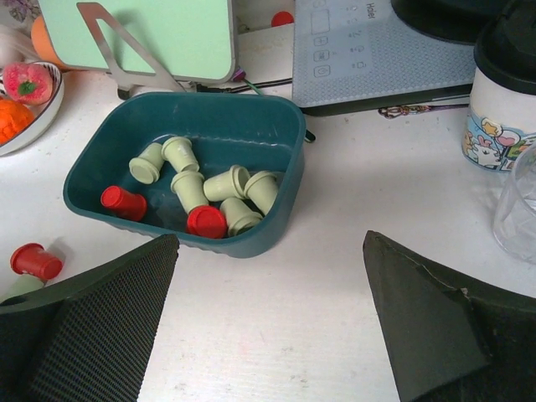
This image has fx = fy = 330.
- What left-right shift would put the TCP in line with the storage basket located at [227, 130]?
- Left by 4.6 cm
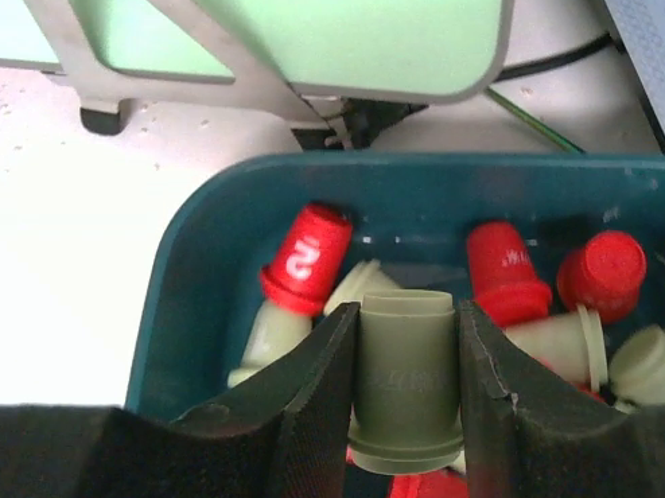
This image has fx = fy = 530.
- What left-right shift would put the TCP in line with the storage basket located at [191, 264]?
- Left by 8.3 cm
